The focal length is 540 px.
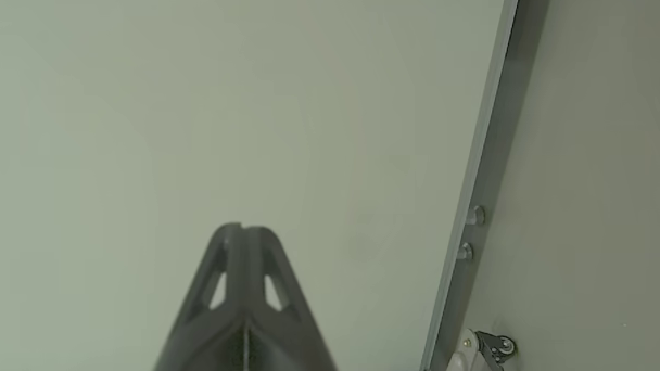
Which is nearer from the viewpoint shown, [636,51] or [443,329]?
[636,51]

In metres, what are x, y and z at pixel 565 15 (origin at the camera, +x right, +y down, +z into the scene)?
(0.313, -0.229, 0.789)

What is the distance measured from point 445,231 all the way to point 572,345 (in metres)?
0.256

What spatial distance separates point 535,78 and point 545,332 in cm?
38.6

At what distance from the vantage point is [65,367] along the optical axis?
3.109 feet

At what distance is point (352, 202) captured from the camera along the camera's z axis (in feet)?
2.949

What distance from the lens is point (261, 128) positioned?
0.793m

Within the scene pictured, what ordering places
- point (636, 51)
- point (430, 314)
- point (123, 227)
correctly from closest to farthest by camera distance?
point (636, 51)
point (123, 227)
point (430, 314)

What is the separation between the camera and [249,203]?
0.854 meters

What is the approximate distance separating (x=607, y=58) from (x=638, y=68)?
0.052m

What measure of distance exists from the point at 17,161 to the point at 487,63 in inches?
27.80

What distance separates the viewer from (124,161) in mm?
768

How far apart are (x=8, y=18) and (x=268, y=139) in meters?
0.396

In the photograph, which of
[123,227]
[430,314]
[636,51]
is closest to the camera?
[636,51]

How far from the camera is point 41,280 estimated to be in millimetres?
837

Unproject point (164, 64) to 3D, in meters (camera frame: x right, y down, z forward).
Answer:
(-0.227, -0.168, 0.711)

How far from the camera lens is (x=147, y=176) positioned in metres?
0.788

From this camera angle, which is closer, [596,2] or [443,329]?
[596,2]

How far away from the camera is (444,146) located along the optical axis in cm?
88.2

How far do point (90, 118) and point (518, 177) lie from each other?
0.674 m

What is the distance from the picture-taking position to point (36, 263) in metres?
0.820

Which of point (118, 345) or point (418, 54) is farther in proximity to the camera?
point (118, 345)

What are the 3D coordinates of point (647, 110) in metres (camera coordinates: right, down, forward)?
(0.354, -0.085, 0.672)
